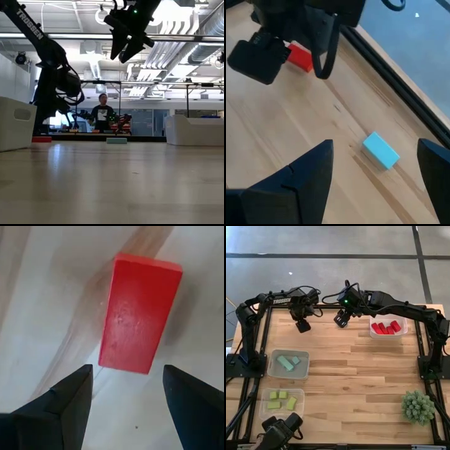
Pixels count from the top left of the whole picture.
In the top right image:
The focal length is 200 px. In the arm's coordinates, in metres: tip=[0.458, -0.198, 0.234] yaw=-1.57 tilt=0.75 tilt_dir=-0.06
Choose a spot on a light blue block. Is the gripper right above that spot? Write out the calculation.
Light blue block: pixel (380, 149)
Going straight down, the gripper lands at: (357, 178)
Offset right in the image ≈ 0.037 m
Offset up in the image ≈ 0.045 m
Image right, in the arm's axes = (cos(yaw), sin(yaw)) = (cos(-1.57), sin(-1.57)) = (0.001, -1.000)
Image up, in the arm's axes = (-sin(yaw), cos(yaw)) = (1.000, 0.001)
Move = offset right × image right + offset up × image up = 0.037 × (0.001, -1.000) + 0.045 × (1.000, 0.001) = (0.045, -0.037) m
Goal = tip + move = (0.458, -0.198) + (0.045, -0.037) = (0.503, -0.235) m
Distance to move = √(0.045² + (-0.037)²) = 0.058 m
Lined up (within 0.02 m)? 0.058 ≥ 0.02, so no
